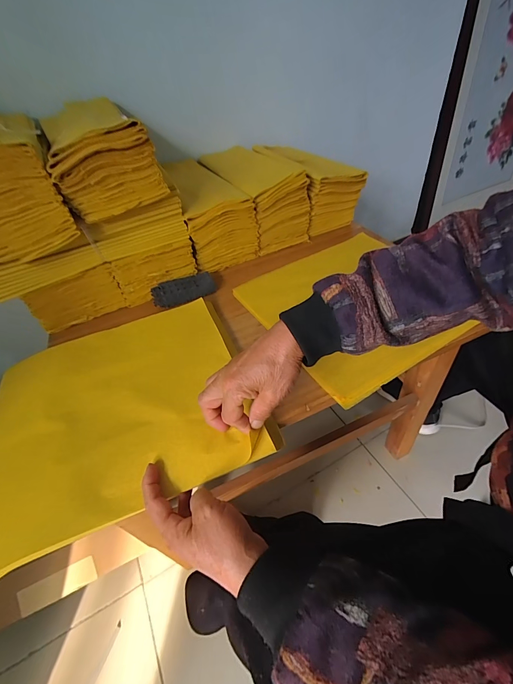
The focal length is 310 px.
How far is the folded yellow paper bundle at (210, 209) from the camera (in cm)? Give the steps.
Edge pixels: (190, 158), (229, 267)
True size ~ 25.1 cm
Size in the image = sqrt((229 - 190)**2 + (267 - 158)**2) = 116 px
Depth = focal length * true size / size in the image = 310 * 25.1 / 116 = 67.1 cm
